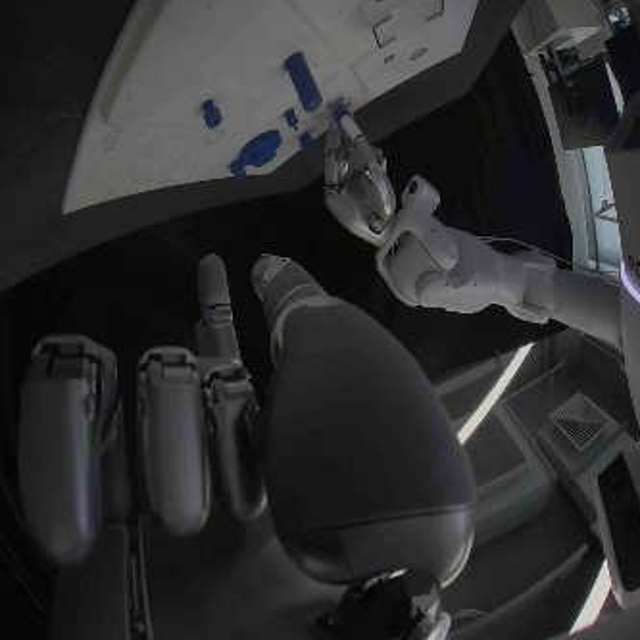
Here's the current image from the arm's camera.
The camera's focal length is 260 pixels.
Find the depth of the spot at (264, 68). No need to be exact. approx. 158mm
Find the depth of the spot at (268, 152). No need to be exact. approx. 319mm
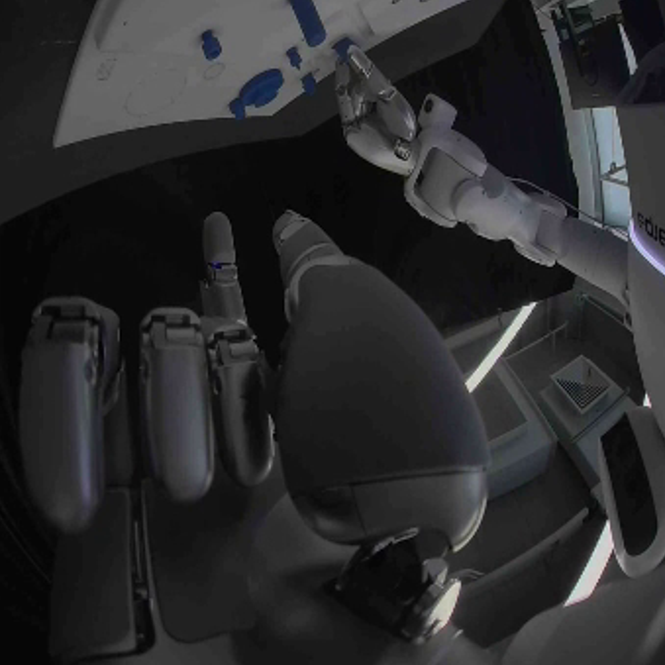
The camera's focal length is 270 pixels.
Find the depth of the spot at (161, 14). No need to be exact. approx. 81mm
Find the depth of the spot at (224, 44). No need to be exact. approx. 143mm
